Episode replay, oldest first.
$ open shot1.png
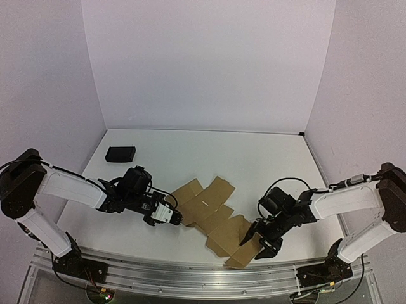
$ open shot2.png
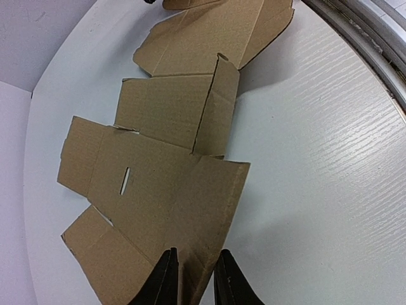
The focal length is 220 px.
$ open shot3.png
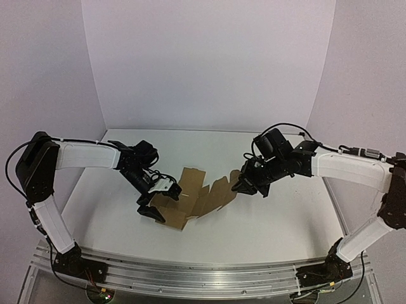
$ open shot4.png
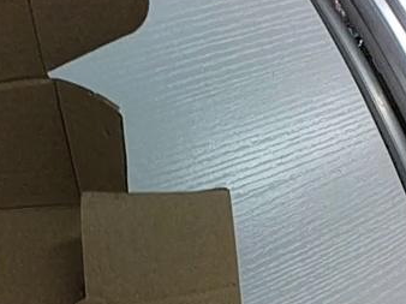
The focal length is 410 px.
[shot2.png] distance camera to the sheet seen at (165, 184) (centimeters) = 16.8
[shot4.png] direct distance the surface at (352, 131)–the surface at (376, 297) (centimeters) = 8.6
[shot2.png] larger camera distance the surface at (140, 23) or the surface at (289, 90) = surface at (140, 23)
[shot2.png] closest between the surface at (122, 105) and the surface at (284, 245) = surface at (284, 245)
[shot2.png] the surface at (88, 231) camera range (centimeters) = 21.8
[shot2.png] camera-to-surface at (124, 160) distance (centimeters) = 20.5
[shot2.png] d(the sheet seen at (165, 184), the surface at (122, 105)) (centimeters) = 11.1
